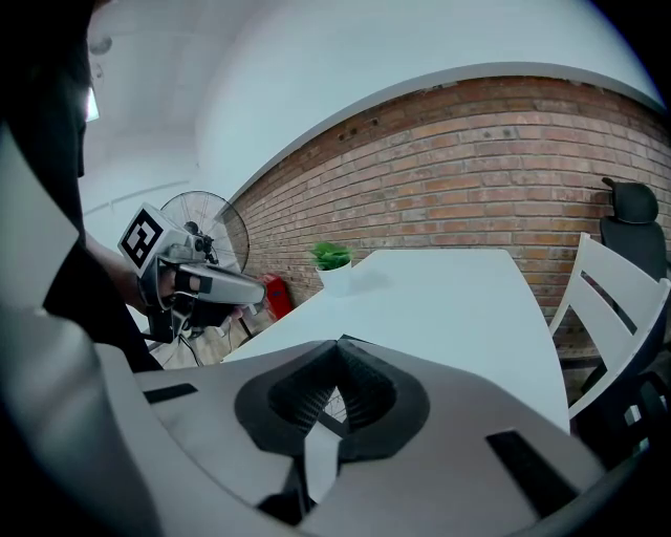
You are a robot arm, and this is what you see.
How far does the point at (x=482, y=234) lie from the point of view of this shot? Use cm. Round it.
It's about 50 cm away.
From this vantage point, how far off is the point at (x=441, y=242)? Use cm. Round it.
I'd estimate 62 cm.
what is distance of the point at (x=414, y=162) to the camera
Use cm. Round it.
I'd estimate 56 cm.
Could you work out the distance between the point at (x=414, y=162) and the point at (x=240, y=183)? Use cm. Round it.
Just about 136 cm.
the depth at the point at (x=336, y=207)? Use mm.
Its depth is about 886 mm.
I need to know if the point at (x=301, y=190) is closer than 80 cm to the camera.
No.
